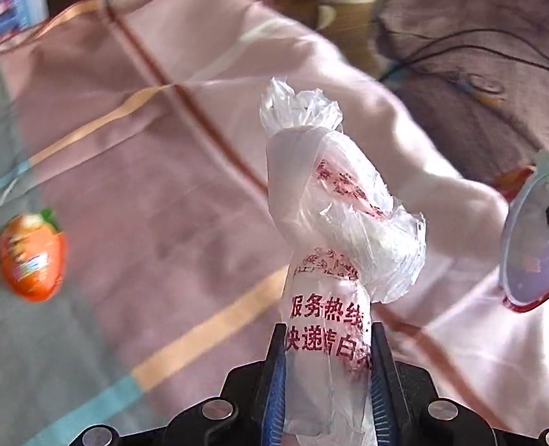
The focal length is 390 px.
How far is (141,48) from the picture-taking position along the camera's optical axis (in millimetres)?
347

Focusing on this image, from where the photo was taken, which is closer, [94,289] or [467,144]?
[94,289]

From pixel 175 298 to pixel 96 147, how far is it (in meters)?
0.153

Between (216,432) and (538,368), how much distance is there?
22.2 cm

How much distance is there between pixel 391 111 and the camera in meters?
0.283

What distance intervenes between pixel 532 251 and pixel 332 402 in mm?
115

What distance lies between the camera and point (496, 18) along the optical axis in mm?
525

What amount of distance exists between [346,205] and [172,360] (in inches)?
5.76

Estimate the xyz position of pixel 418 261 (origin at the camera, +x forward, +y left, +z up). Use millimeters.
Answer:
(120, -46, -12)

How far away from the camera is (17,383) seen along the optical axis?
0.614 feet

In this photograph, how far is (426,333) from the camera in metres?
0.205

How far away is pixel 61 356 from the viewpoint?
0.202 metres

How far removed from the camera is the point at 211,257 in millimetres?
247

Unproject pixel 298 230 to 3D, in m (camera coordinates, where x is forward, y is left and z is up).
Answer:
(0.121, -0.007, -0.002)

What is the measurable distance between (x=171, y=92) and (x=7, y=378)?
250 millimetres

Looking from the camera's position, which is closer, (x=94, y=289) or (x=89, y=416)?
(x=89, y=416)

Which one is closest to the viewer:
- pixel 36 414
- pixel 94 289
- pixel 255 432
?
pixel 255 432

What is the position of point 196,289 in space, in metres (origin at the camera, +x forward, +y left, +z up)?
(0.235, 0.048, -0.040)

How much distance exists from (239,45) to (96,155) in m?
0.159

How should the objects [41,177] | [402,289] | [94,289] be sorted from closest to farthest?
[402,289]
[94,289]
[41,177]

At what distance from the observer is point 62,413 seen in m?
0.182

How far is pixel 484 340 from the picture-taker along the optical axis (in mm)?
204
